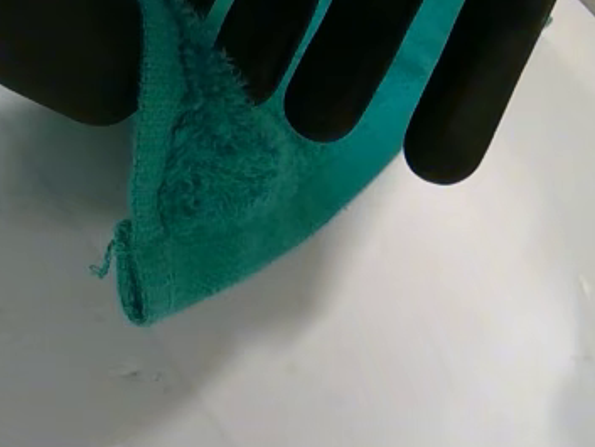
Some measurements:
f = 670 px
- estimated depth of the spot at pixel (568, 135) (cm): 35.2
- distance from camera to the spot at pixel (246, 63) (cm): 13.3
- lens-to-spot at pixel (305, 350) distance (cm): 16.9
